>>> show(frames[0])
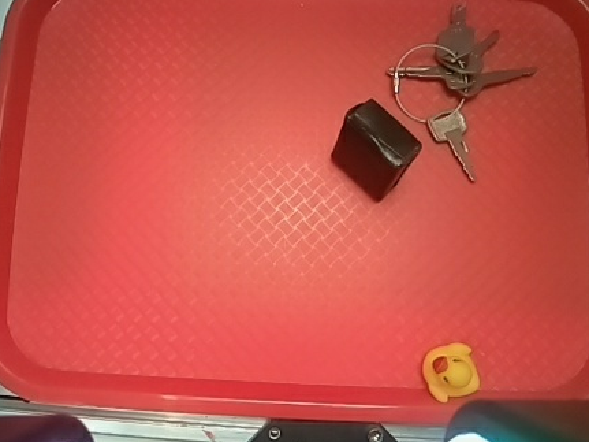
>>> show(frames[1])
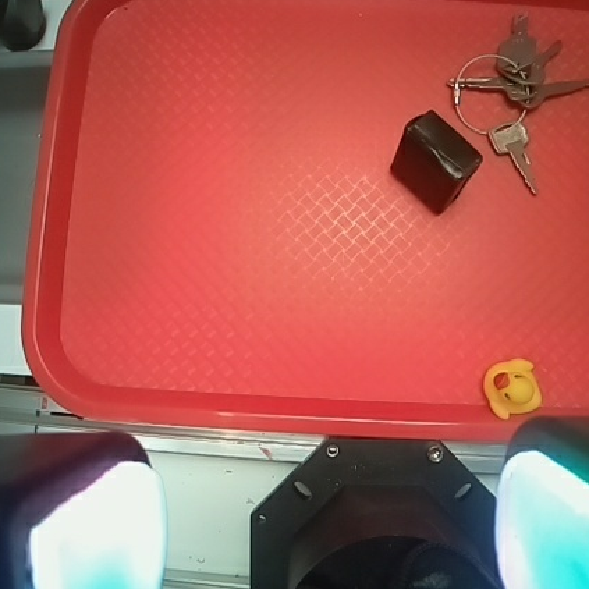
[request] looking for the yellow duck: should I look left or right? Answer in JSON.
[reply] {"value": "right"}
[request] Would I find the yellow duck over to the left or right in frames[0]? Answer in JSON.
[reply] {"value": "right"}
